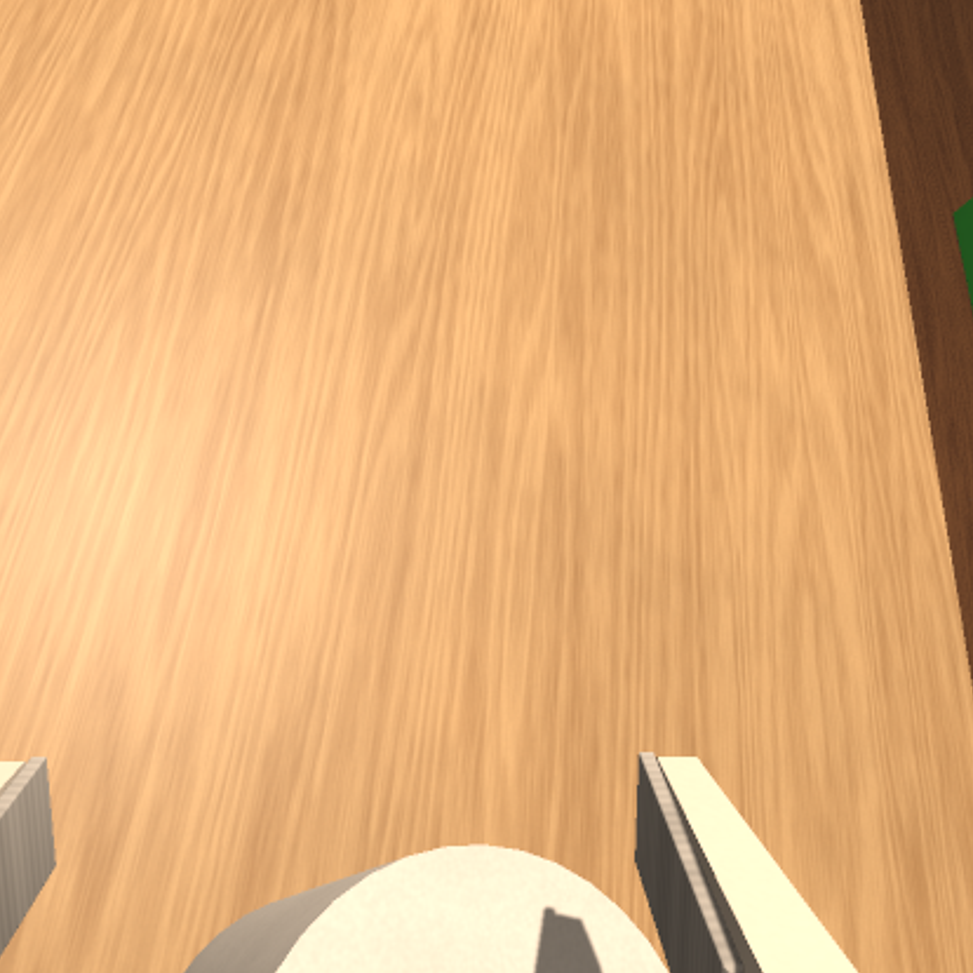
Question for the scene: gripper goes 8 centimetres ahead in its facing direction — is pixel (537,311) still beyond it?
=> Yes
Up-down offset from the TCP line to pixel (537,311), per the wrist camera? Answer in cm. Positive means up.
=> +4.0
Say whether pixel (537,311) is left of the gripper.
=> No
